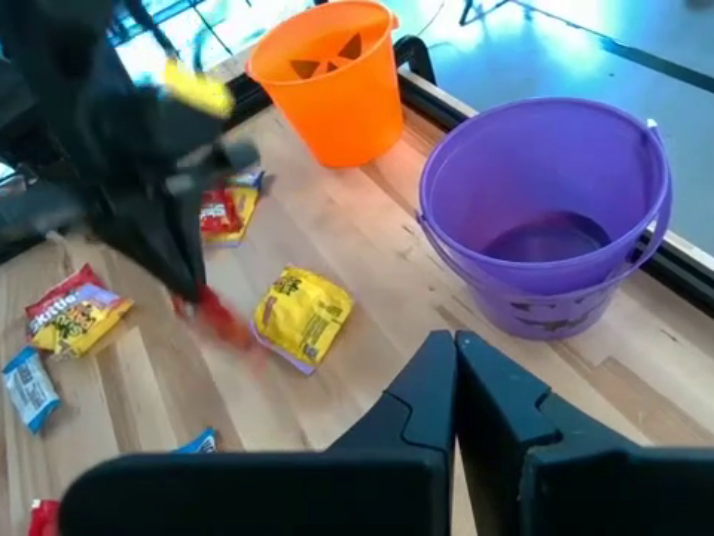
Looking through the camera, the spot at pixel column 357, row 219 is about 47.4 centimeters away.
The spot at pixel column 626, row 24 has a depth from the camera of 192.1 centimeters.
Comparing the spot at pixel column 444, row 448 with the spot at pixel column 411, row 213, the object at greater depth is the spot at pixel column 411, row 213.
